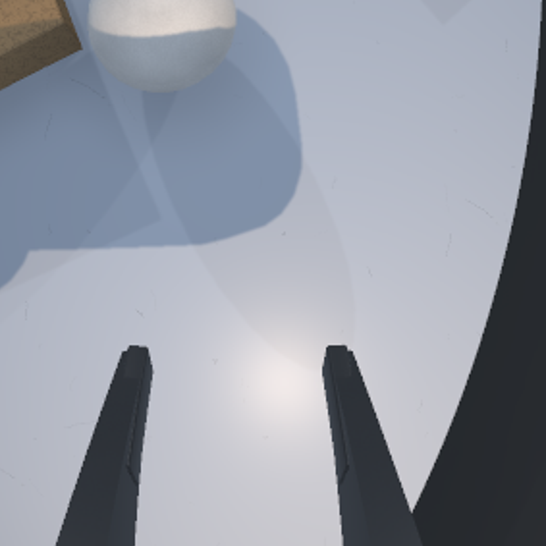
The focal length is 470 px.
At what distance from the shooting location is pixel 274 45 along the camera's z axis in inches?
8.66

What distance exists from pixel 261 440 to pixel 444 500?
46.0cm

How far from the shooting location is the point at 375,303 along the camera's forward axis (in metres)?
0.246

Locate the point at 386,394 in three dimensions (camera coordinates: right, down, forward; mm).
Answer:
(63, 69, 255)

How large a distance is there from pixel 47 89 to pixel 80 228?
7.4cm

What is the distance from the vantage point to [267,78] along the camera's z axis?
22.2cm

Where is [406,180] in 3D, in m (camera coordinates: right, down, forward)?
(0.071, -0.047, 0.240)

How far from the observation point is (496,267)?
0.837 ft

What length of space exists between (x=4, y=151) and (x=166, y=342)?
5.05 inches

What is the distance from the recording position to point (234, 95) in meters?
0.221

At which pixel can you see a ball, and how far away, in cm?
(161, 20), 15.2 cm

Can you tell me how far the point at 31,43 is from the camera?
0.172 meters

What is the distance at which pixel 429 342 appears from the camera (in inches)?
10.01

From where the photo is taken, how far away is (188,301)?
0.231 meters
